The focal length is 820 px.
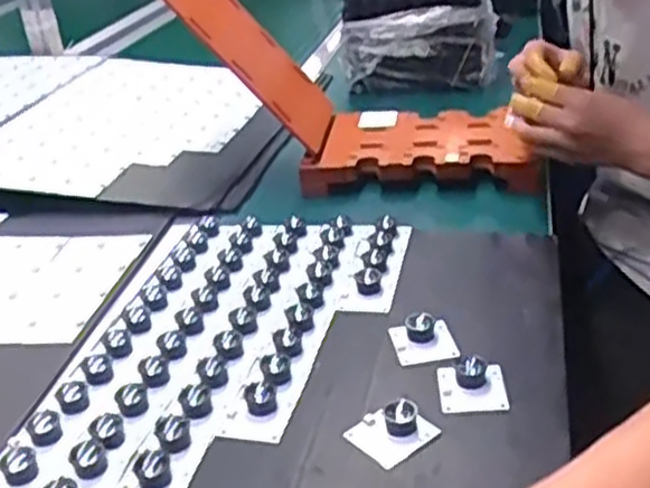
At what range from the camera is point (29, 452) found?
0.533m

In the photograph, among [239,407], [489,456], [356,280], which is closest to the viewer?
[489,456]

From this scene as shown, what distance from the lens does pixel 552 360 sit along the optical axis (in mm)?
582

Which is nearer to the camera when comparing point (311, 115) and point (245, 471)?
point (245, 471)

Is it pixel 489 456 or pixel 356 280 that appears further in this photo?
pixel 356 280

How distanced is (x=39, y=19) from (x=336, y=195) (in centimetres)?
76.9

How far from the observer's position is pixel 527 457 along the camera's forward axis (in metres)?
0.504

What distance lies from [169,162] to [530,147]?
41.1 cm

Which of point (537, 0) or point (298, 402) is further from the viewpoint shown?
point (537, 0)

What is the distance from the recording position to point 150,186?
2.980 feet

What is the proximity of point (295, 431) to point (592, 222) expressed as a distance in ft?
1.973

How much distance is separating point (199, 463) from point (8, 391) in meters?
0.182

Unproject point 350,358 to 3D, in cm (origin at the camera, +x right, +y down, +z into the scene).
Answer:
(1.9, 8.5, 60.9)

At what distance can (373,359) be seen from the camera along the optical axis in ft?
1.981

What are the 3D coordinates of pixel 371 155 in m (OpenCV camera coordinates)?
(0.051, -0.096, 0.878)

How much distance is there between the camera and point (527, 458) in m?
0.503

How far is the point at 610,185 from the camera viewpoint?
0.958 metres

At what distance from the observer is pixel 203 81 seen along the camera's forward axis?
116.9cm

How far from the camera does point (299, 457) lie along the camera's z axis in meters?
0.528

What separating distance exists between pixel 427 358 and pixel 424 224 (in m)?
0.263

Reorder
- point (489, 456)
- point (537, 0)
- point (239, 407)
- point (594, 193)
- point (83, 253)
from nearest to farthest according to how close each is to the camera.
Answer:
point (489, 456) → point (239, 407) → point (83, 253) → point (594, 193) → point (537, 0)

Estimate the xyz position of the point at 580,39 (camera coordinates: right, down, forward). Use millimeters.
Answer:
(311, -249, 987)

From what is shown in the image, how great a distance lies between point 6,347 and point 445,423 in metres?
0.362
